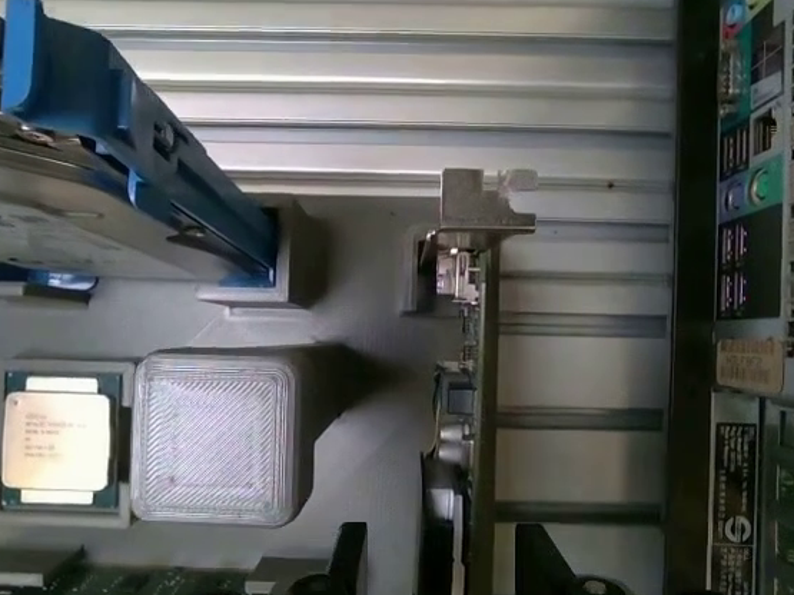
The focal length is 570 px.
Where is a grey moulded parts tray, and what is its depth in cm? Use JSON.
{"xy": [229, 422], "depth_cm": 9.1}
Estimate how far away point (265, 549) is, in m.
0.23
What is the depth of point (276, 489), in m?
0.09
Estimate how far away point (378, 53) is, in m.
0.24
